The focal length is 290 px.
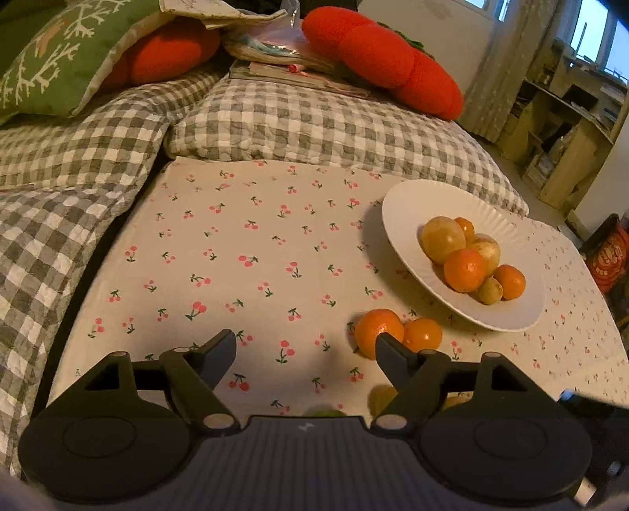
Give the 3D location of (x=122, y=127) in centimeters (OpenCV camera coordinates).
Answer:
(-20.5, -15.9, 25.4)

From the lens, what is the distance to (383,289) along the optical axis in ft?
0.847

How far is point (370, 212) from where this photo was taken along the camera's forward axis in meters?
0.328

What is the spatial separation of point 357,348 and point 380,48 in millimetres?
436

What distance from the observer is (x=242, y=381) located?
0.185 meters

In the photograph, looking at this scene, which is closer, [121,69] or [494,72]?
[121,69]

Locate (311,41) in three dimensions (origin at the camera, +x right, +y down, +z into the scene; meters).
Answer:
(0.011, -0.404, 0.402)

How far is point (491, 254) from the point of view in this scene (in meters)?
0.244

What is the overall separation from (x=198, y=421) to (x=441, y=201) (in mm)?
343

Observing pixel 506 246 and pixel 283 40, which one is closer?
pixel 506 246

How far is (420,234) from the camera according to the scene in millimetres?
290

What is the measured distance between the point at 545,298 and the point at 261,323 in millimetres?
287

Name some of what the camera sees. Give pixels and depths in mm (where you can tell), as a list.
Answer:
- green pillow (59, 59)
- white plate (409, 197): 302 mm
- wooden shelf (566, 130)

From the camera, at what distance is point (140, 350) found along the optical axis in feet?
0.601

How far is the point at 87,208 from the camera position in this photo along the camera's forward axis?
7.90 inches

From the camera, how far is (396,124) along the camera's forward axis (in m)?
0.378

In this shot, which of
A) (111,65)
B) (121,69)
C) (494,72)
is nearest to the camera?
(111,65)

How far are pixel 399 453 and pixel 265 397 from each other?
0.148 metres
